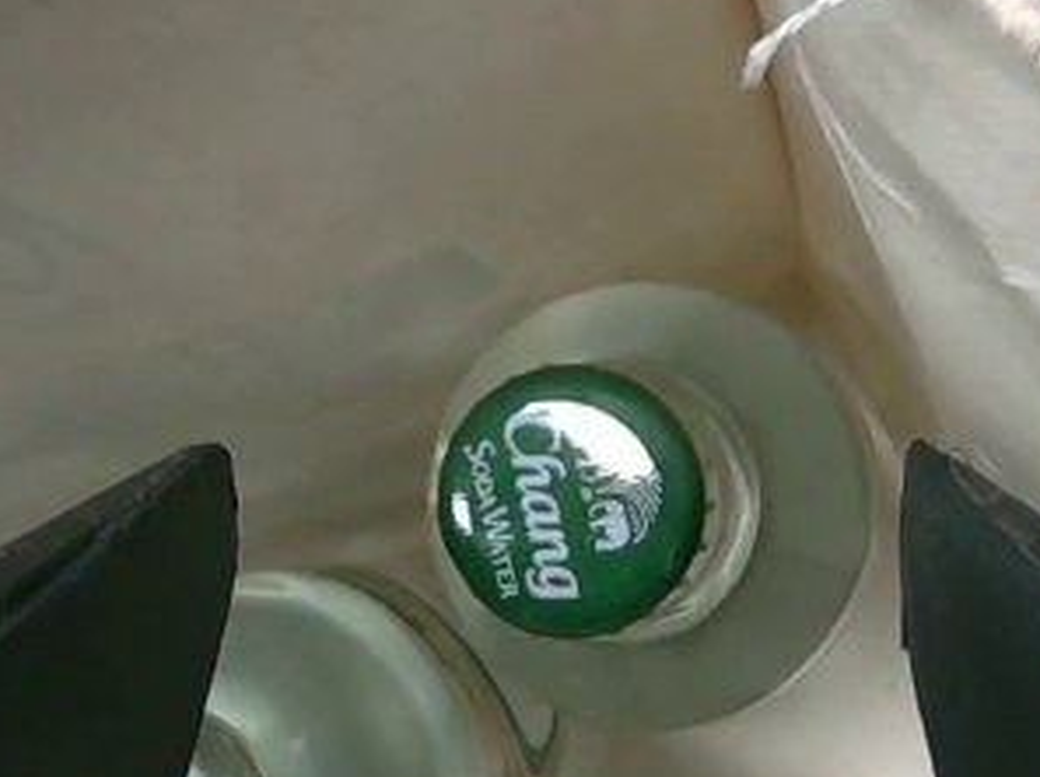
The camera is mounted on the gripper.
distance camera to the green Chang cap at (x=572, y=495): 5.3 inches
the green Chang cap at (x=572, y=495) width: 1.0 inches
